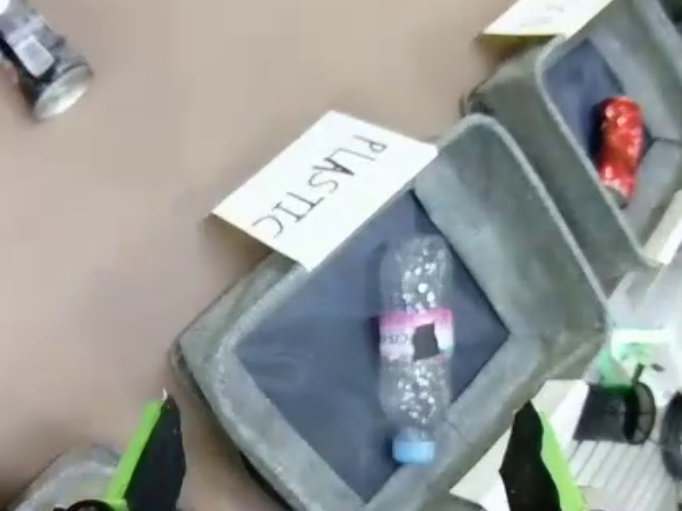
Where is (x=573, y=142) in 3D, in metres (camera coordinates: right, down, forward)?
(0.196, -0.095, 0.465)

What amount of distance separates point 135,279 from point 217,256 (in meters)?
0.061

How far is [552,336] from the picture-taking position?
509 mm

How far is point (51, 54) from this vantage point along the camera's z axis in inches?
13.64

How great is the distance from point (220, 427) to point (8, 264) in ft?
0.612

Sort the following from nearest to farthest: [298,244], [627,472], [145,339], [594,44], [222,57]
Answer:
[298,244] → [145,339] → [222,57] → [594,44] → [627,472]

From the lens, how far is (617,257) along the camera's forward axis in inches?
19.72

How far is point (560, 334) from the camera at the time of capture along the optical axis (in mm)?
503

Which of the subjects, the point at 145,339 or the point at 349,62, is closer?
the point at 145,339

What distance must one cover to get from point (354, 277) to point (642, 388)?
46.6 cm

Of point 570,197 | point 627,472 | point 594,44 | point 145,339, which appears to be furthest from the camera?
point 627,472

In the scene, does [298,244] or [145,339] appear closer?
[298,244]

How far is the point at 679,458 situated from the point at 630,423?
0.247 meters

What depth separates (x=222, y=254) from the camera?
0.422m

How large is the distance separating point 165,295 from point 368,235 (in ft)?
0.543

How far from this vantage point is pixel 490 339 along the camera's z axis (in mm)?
507

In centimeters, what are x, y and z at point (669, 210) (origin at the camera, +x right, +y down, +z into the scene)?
(34.6, -4.9, 55.5)

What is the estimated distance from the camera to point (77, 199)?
38.2 centimetres

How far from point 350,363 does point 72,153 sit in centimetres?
25.8

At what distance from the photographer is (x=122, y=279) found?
0.388m

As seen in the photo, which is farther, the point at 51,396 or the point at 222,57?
the point at 222,57

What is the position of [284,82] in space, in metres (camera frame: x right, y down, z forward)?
(-0.045, -0.142, 0.469)

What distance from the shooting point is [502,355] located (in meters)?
0.504
